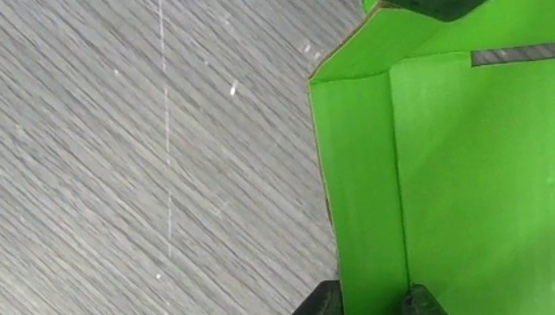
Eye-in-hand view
Query: Need depth of the surface at column 385, row 176 from the camera. Use a full sentence.
Result: The surface at column 385, row 176 has a depth from the camera of 13.9 centimetres.
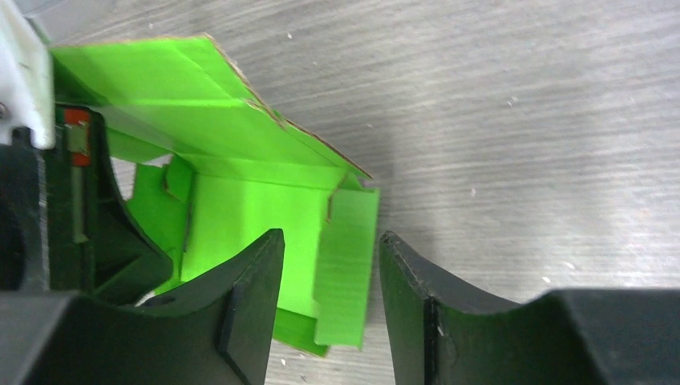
Query: Need depth of the surface at column 485, row 192 from the camera. Use a full sentence.
Result: The surface at column 485, row 192 has a depth from the camera of 17.0 centimetres.
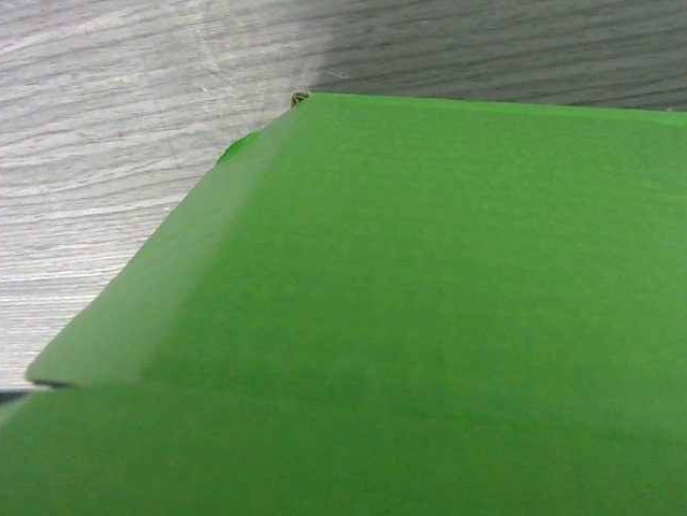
Query: Need depth of the surface at column 19, row 239 from the camera. Use a full sentence.
Result: The surface at column 19, row 239 has a depth from the camera of 15.8 centimetres.
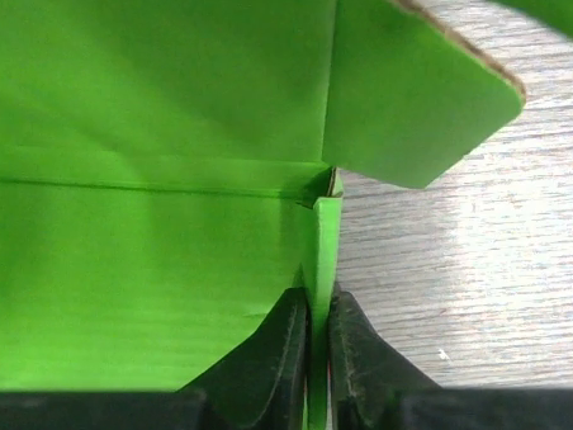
Query: Need depth of the surface at column 199, row 17 from the camera. Use a full sentence.
Result: The surface at column 199, row 17 has a depth from the camera of 7.4 centimetres.
